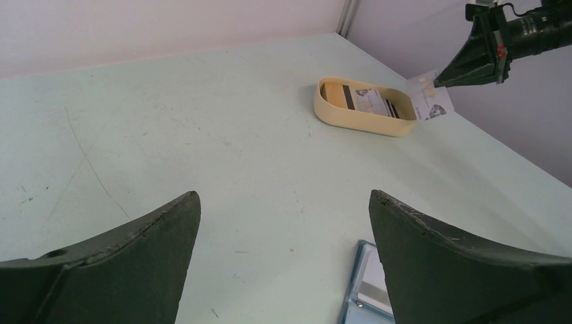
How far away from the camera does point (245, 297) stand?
29.0cm

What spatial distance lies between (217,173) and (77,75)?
312mm

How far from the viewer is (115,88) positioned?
0.474 meters

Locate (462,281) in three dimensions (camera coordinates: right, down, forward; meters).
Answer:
(0.043, 0.029, 0.070)

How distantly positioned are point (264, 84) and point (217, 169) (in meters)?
0.241

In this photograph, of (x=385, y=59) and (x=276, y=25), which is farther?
(x=385, y=59)

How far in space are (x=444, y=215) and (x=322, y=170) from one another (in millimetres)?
189

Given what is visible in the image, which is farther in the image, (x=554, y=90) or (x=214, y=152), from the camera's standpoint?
(x=554, y=90)

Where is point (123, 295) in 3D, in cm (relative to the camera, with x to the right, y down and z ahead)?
(-4.5, 3.7, 7.9)

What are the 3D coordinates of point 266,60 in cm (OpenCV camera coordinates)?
(-4.7, -22.5, 63.4)

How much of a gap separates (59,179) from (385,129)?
48.0cm

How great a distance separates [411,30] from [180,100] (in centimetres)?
58.8

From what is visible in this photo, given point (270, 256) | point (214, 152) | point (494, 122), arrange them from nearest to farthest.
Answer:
1. point (270, 256)
2. point (214, 152)
3. point (494, 122)

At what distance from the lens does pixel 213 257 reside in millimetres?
312

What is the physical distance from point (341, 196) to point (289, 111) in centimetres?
19.4

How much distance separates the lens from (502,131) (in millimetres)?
640

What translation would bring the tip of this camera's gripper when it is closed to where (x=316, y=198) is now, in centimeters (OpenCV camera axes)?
(4.0, 3.0, 24.7)

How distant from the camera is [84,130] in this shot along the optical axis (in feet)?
1.306

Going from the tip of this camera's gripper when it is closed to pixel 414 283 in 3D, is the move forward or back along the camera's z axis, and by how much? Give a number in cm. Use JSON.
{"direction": "back", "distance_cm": 5.2}

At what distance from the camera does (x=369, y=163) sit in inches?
18.37

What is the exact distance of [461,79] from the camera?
440mm

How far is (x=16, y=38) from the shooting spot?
16.62 inches

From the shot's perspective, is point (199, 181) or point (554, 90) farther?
point (554, 90)

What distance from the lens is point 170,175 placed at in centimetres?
37.4

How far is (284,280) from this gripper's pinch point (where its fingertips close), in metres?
0.193

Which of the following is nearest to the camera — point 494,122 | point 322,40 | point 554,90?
point 554,90

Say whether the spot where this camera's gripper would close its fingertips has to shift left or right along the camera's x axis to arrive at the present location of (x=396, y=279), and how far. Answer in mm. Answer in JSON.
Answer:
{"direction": "right", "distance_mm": 44}
